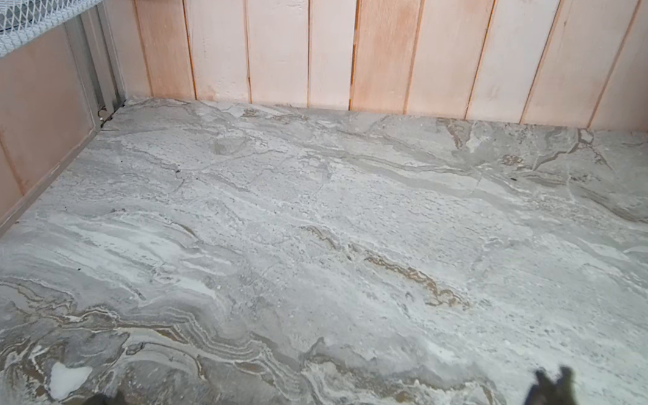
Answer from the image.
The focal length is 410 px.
<question>Of the spot at (185, 326) and the spot at (406, 111), which is a longer way from the camera? Tell me briefly.</question>
<answer>The spot at (406, 111) sits farther back.</answer>
<question>How far does the spot at (372, 144) sit from the spot at (406, 111), in millimetres? Tell me briefly.</question>
<answer>My estimate is 113 millimeters.</answer>
<question>What's the distance to the spot at (348, 138) from the camera position, in millimetres? Tell me briefly.</question>
<answer>Somewhere near 407 millimeters.</answer>
<question>please estimate depth for the spot at (251, 246)
Measure in millimetres. Tell me briefly.</question>
<answer>Somewhere near 293 millimeters.</answer>
<question>How far does the camera sit from the spot at (279, 134), in millimetres? Tell me briefly.</question>
<answer>It's roughly 407 millimeters from the lens.</answer>
<question>Which of these is closer to the viewer: the spot at (63, 311) or the spot at (372, 144)? Tell me briefly.</question>
<answer>That would be the spot at (63, 311).</answer>
<question>How far does the spot at (63, 311) sit from the spot at (251, 246), in millimetres? Tell me briefly.</question>
<answer>Best guess: 118 millimeters.</answer>
